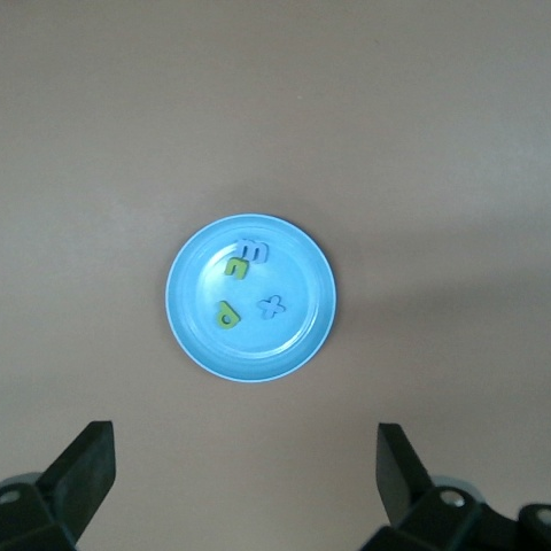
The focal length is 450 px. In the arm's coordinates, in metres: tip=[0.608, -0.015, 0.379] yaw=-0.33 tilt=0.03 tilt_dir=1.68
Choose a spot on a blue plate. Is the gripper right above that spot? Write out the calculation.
Blue plate: at (250, 292)
Where the gripper would land: (269, 311)
Gap right in the image ~ -0.022 m
Gap up in the image ~ 0.024 m
Image right, in the arm's axes = (cos(yaw), sin(yaw)) = (cos(-0.33), sin(-0.33)) = (0.946, -0.324)
Image up, in the arm's axes = (-sin(yaw), cos(yaw)) = (0.324, 0.946)
Move = gap right * image right + gap up * image up = -0.022 * (0.946, -0.324) + 0.024 * (0.324, 0.946) = (-0.013, 0.030) m
New position = tip + move = (0.608, -0.015) + (-0.013, 0.030) = (0.595, 0.015) m
Distance to move = sqrt((-0.013)**2 + 0.030**2) = 0.033 m
Lined up (within 0.02 m)? 0.033 >= 0.02, so no
